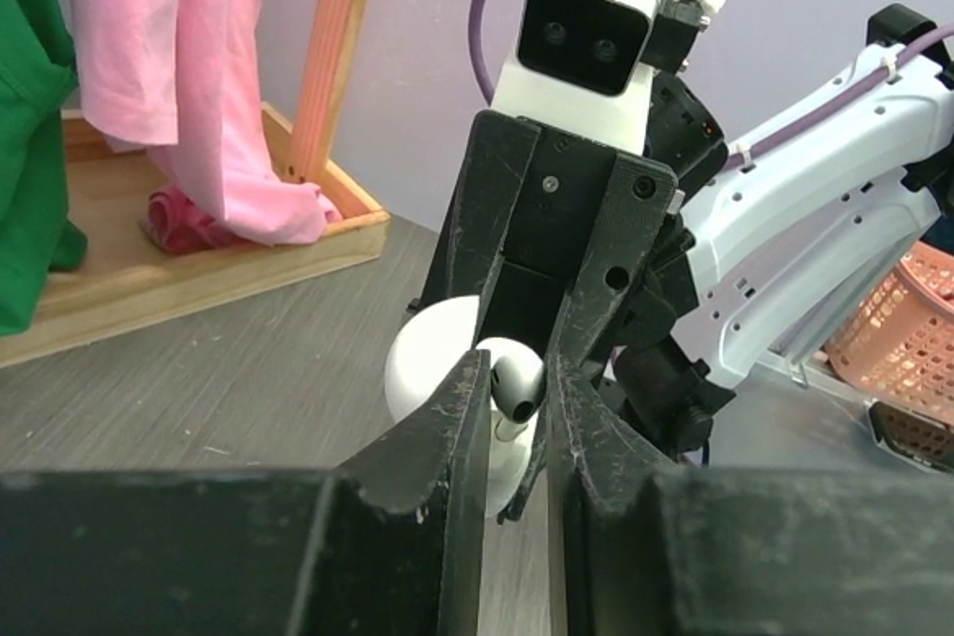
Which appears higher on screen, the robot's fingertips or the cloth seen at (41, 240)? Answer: In the photo, the cloth seen at (41, 240) appears higher than the robot's fingertips.
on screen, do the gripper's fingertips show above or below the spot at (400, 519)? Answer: The gripper's fingertips appear above the spot at (400, 519) in the image.
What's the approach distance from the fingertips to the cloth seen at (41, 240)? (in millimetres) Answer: The cloth seen at (41, 240): 182 millimetres.
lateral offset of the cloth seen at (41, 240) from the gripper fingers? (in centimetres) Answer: 28.7 centimetres left, roughly.
